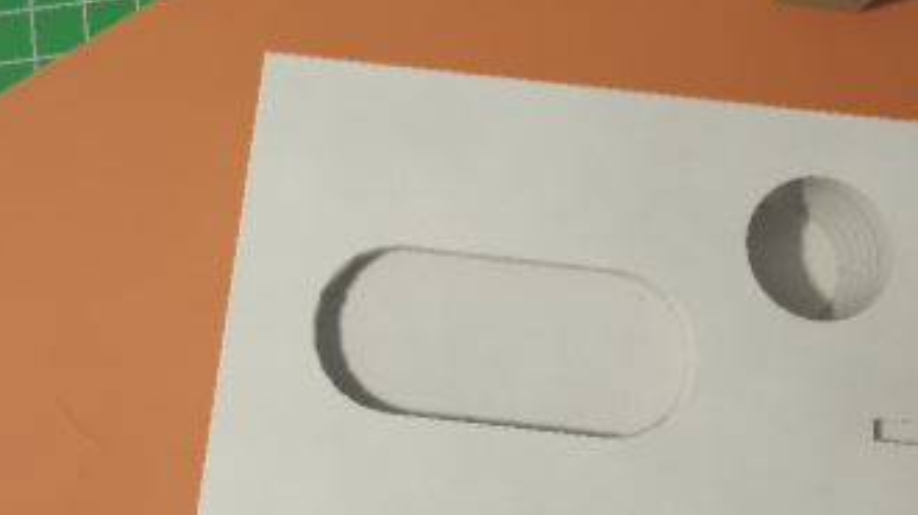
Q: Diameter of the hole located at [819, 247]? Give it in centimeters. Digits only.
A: 2.9
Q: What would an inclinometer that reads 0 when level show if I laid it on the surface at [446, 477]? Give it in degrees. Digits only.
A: 0
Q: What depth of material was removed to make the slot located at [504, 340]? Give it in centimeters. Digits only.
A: 0.7
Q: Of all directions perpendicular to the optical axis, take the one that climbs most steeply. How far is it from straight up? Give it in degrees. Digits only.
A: 80
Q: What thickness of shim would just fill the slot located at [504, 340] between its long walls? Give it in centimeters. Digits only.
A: 3.3
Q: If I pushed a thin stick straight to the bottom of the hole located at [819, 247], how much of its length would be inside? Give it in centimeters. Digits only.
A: 2.6
